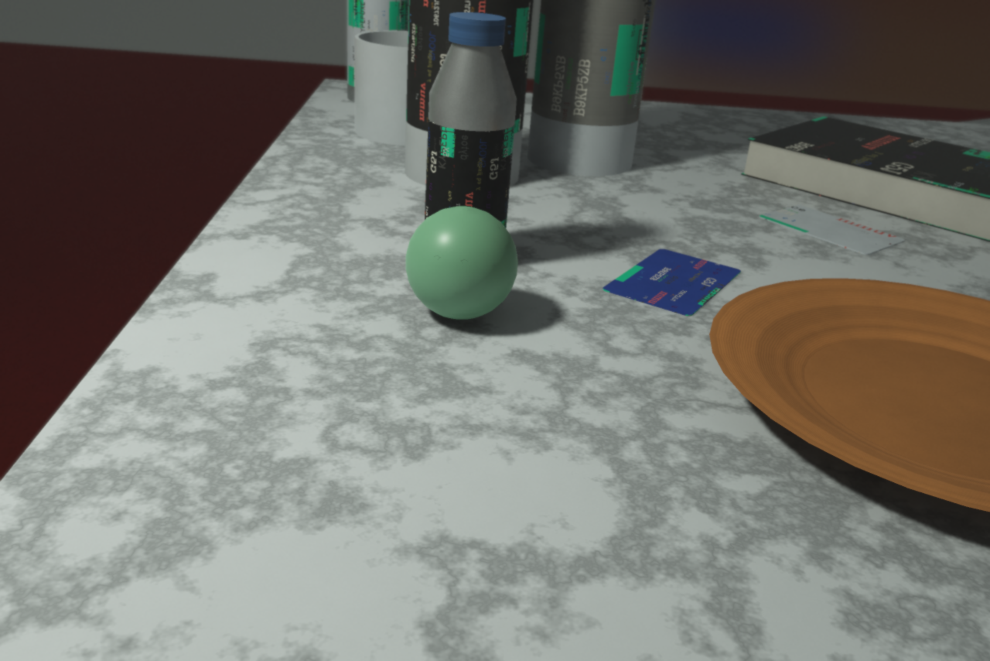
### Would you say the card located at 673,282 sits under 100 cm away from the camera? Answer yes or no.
yes

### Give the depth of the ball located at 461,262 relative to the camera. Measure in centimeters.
42 cm

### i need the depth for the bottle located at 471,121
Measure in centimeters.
48 cm

